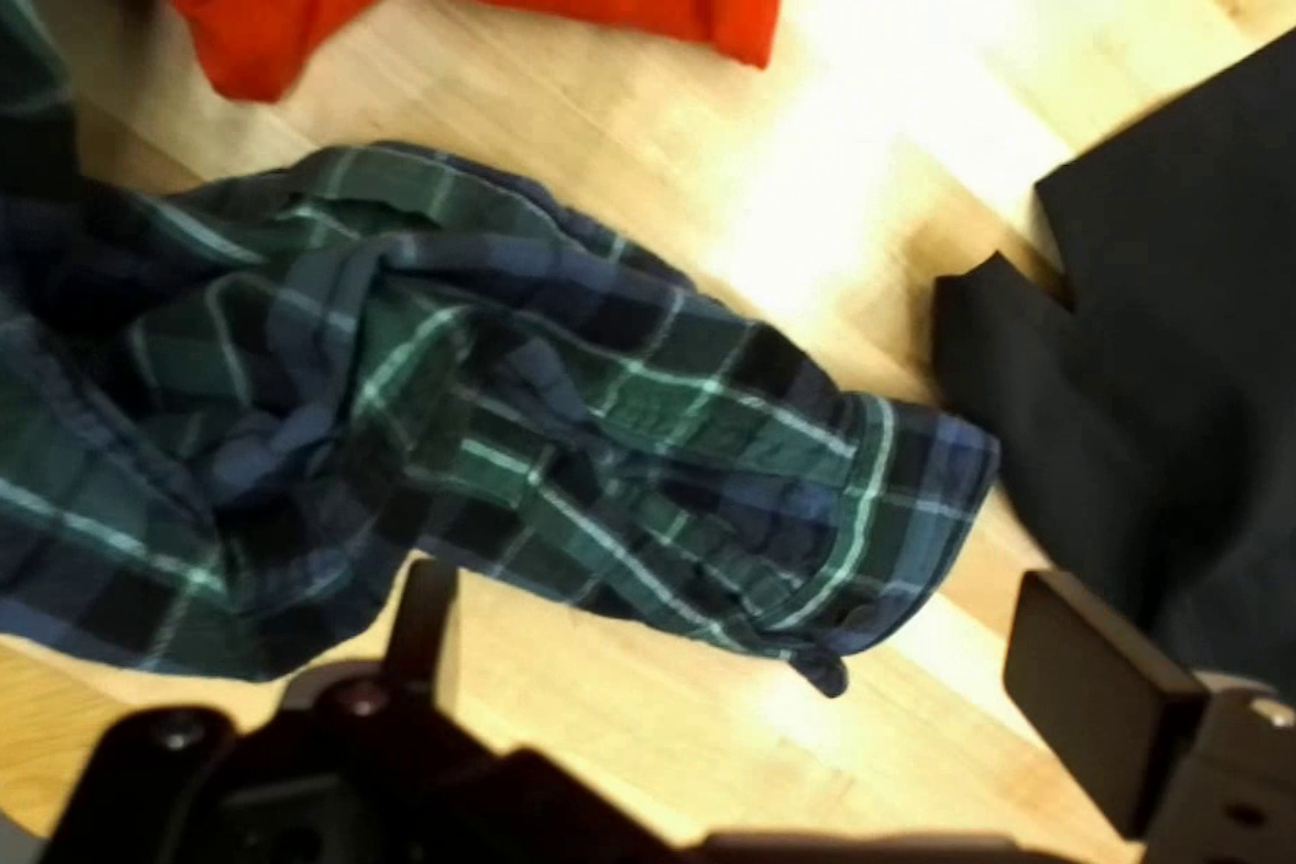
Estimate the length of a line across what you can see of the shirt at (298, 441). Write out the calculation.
Real size ≈ 14.3 cm
Endpoints: (258, 676), (350, 147)
Apparent size = √((350 − 258)² + (676 − 147)²) = 537 px
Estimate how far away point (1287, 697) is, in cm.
37.3
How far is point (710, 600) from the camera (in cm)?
31.1
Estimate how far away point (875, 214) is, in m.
0.32
